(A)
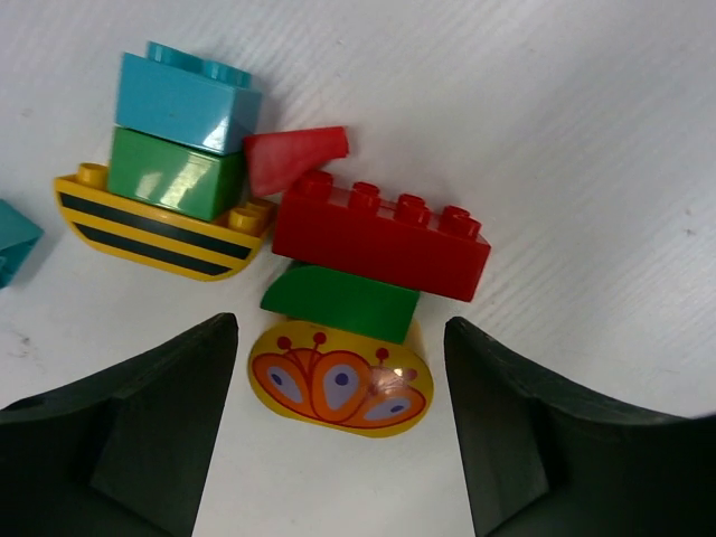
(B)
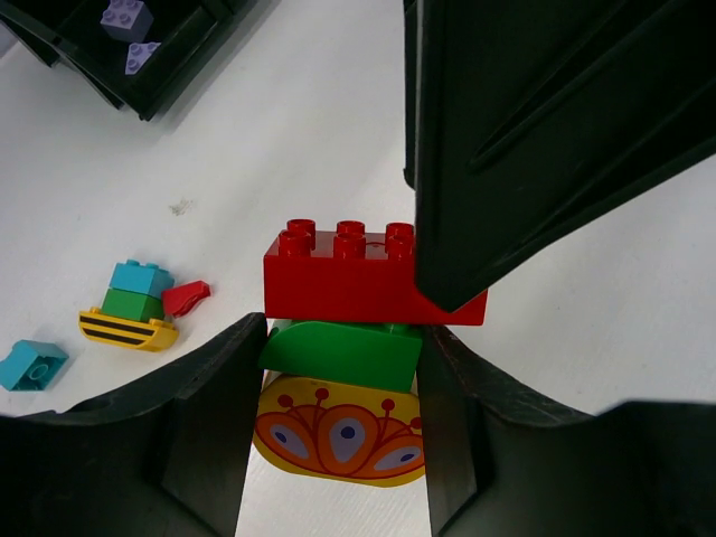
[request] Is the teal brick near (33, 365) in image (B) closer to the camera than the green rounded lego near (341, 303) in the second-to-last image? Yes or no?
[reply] no
